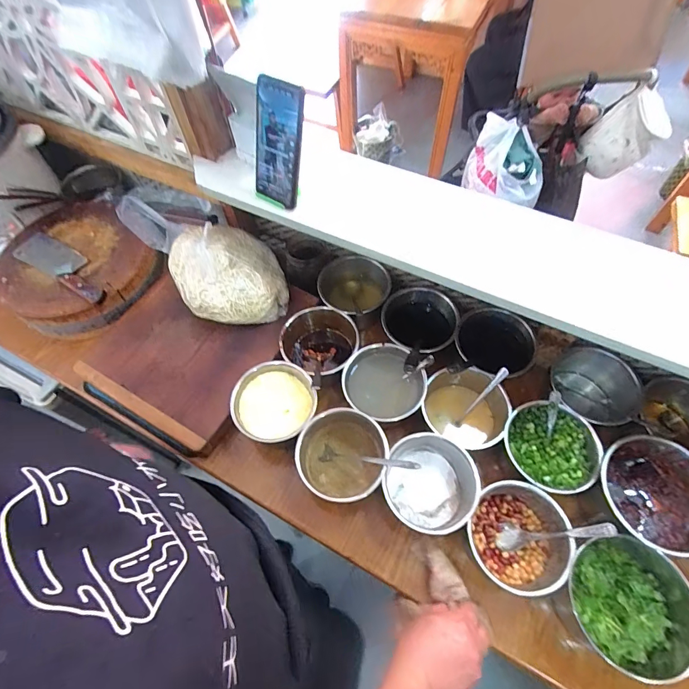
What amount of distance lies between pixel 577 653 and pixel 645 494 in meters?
0.235

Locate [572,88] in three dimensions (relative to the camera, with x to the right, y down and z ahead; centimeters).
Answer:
(66.5, -74.4, 114.8)

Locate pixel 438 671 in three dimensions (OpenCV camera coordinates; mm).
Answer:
(103, 360, 434)

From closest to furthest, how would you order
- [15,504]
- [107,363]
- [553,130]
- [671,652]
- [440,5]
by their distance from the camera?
[15,504] < [671,652] < [107,363] < [553,130] < [440,5]

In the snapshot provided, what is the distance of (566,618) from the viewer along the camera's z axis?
53.9 centimetres

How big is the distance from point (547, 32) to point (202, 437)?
1320 millimetres

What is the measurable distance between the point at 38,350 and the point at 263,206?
21.00 inches

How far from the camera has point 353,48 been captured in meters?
1.767

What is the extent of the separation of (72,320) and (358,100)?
2245mm

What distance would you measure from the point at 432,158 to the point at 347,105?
60.3 cm

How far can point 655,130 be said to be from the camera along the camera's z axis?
3.627 ft

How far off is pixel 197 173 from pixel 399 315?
42.6 centimetres

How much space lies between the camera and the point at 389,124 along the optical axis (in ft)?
6.403

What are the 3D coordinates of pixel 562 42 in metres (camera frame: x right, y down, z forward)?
(0.597, -0.827, 1.078)

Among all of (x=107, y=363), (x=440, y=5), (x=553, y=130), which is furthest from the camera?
(x=440, y=5)

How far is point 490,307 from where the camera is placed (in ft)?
2.294

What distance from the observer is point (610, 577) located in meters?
0.533

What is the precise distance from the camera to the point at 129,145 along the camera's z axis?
0.793 meters

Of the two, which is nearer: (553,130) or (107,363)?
(107,363)

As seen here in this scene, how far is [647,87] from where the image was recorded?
1093 mm

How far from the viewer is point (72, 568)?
0.201 m

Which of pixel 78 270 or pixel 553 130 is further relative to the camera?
pixel 553 130

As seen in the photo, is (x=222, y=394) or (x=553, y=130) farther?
(x=553, y=130)
